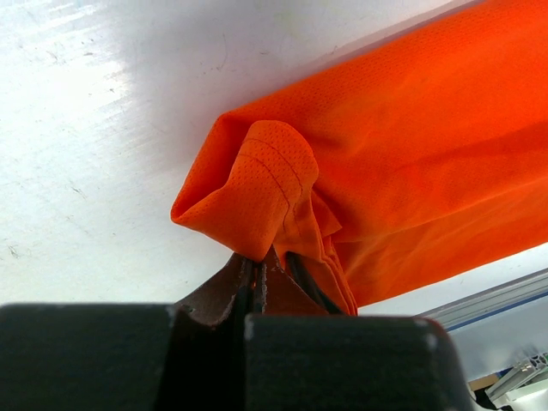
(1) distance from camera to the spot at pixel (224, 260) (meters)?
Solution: Maybe 0.199 meters.
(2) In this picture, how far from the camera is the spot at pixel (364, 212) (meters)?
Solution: The spot at pixel (364, 212) sits about 0.165 meters away.
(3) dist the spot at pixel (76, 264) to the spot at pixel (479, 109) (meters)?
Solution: I'd say 0.211 meters.
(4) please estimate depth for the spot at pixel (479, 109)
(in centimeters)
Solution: Looks like 15.5 centimeters.
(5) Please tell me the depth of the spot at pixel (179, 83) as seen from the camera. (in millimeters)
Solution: It's 117 millimeters away.
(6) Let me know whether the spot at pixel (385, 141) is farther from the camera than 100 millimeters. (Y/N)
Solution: Y.
